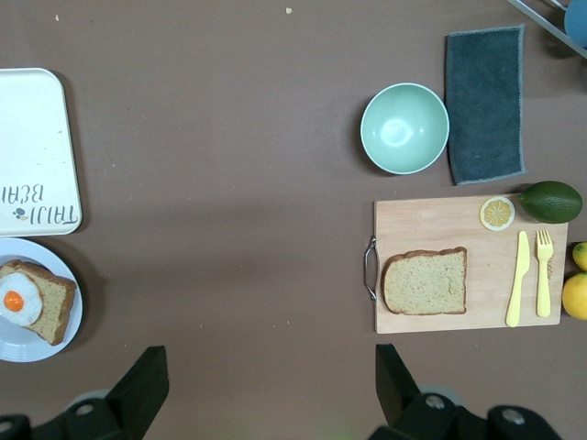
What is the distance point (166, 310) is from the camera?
0.627 m

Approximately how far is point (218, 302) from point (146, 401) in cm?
50.9

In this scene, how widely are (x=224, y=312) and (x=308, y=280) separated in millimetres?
161

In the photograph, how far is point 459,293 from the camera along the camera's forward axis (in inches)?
24.15

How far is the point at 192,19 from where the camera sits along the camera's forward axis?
54.7cm

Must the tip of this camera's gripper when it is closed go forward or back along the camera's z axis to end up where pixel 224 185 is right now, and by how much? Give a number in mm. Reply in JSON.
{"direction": "forward", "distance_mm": 427}

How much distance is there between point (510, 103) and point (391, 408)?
601 millimetres

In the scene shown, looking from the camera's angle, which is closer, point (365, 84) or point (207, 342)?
point (365, 84)

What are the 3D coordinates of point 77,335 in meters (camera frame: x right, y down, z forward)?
(-0.394, 0.207, 0.635)

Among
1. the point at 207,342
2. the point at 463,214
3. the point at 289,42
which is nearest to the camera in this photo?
the point at 289,42

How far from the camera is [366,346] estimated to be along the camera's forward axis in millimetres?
642

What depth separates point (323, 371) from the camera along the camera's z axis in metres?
0.650

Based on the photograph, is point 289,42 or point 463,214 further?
point 463,214

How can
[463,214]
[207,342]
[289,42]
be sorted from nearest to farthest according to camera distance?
[289,42], [463,214], [207,342]

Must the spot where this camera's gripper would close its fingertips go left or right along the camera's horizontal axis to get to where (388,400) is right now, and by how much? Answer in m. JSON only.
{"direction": "right", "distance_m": 0.045}

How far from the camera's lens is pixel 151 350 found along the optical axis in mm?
143

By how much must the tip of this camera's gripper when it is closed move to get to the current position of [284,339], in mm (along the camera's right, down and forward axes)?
(-8, 153, 475)

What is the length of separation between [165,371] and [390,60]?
0.558 metres

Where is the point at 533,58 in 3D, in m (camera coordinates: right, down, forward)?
(0.379, -0.261, 0.561)

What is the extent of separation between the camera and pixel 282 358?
2.115 ft

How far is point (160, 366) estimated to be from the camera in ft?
0.471

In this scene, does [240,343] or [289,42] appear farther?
[240,343]

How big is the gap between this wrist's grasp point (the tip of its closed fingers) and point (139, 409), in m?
0.060

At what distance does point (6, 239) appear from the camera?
0.574 metres

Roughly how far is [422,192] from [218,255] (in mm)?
362

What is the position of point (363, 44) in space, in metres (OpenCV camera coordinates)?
(0.107, -0.279, 0.555)

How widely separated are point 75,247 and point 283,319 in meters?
0.382
